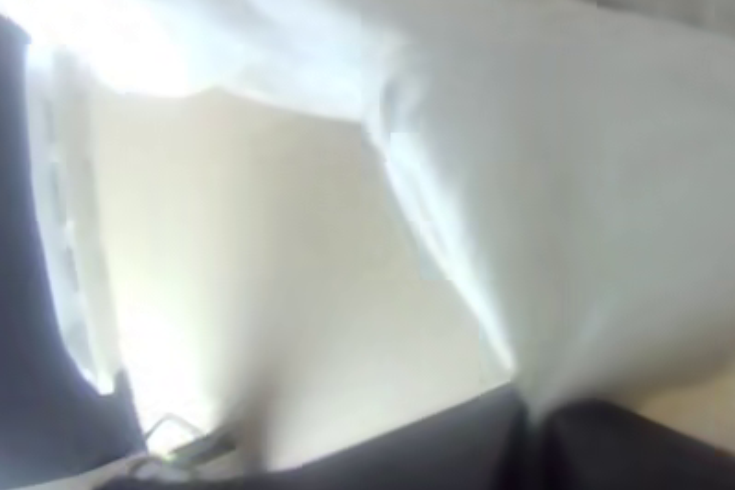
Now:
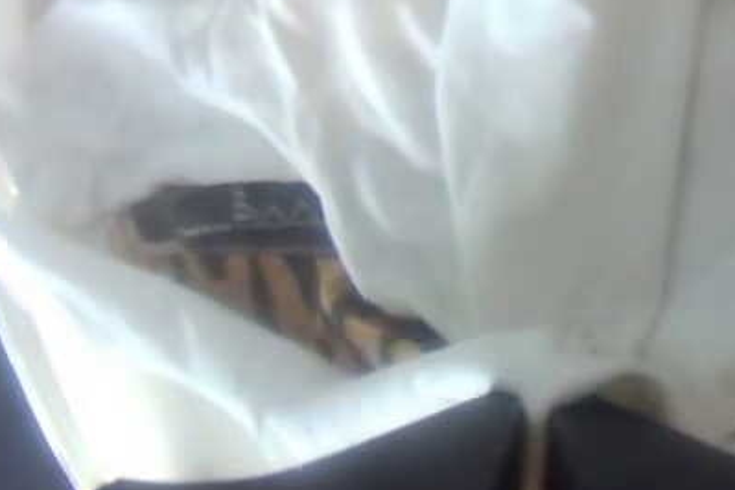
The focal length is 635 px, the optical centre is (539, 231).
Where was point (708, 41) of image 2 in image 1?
out of view
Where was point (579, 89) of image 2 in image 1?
out of view
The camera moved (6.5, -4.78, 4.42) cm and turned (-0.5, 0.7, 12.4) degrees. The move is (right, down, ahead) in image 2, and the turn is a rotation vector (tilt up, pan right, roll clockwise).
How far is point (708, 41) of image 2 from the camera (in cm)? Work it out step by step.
In image 1: out of view, so can't triangulate
Depth by eye ≈ 14.4 cm
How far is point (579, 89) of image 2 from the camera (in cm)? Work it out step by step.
In image 1: out of view, so can't triangulate
Depth by eye ≈ 14.3 cm
